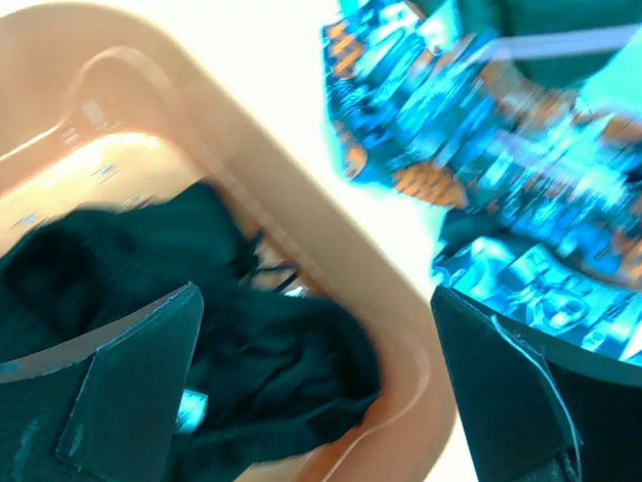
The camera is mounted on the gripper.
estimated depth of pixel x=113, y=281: 9.6 inches
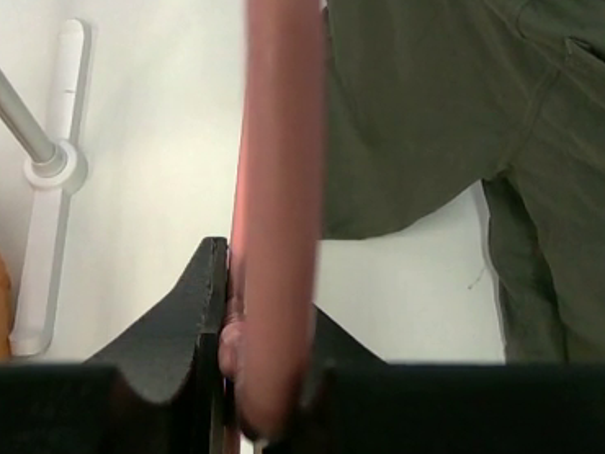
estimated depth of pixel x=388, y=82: 21.0 inches
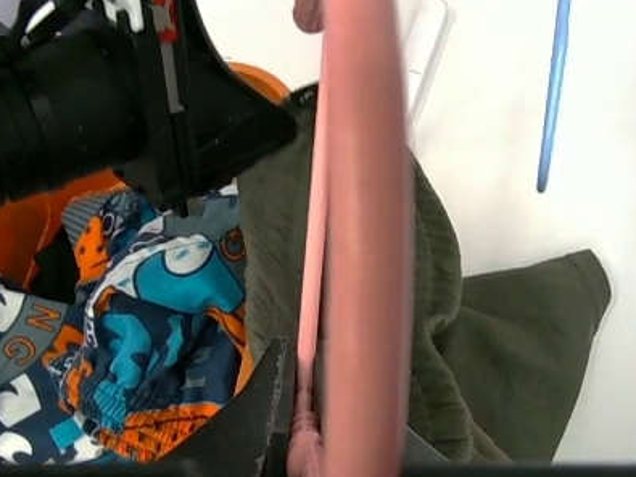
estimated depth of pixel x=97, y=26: 9.8 inches
